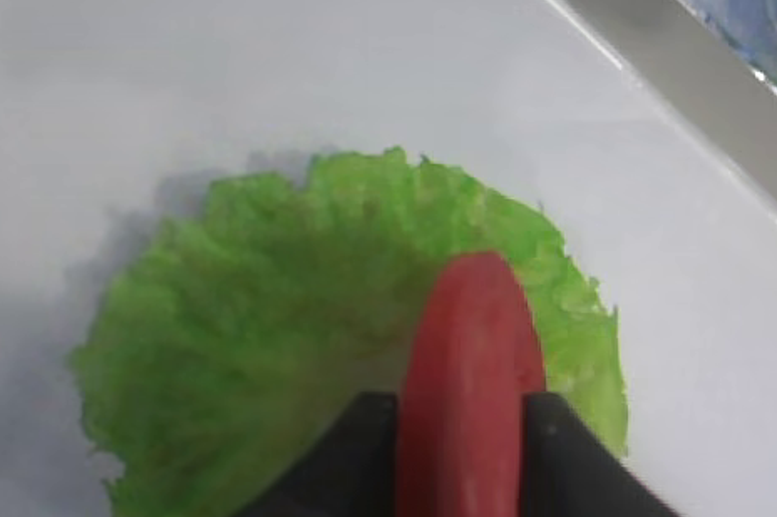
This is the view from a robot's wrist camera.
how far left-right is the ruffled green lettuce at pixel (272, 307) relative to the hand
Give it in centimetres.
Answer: The lateral offset of the ruffled green lettuce at pixel (272, 307) from the gripper fingertips is 4.1 cm to the left.
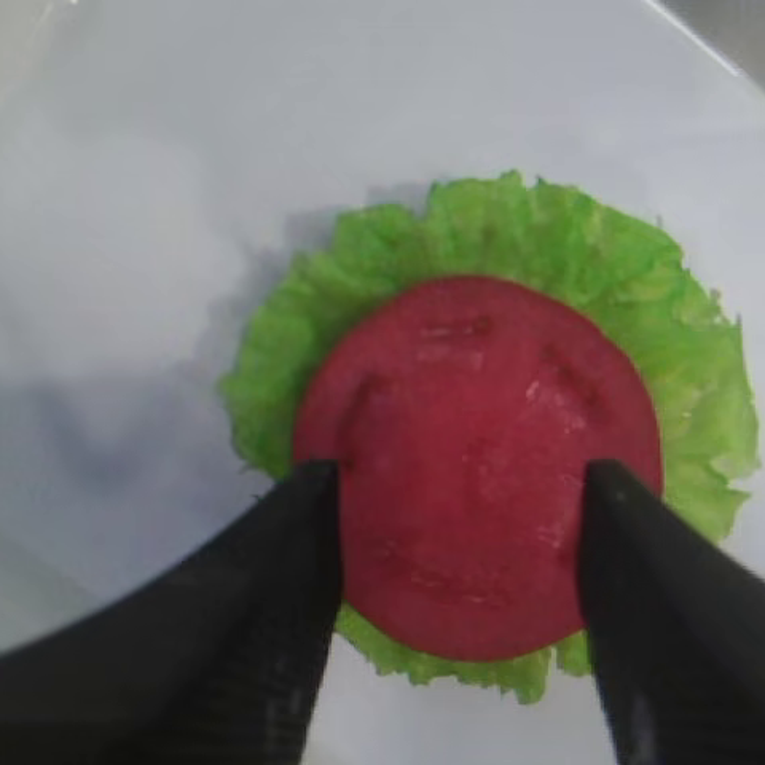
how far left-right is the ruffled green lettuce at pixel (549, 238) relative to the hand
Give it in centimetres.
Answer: The lateral offset of the ruffled green lettuce at pixel (549, 238) from the gripper fingertips is 2.0 cm to the right.
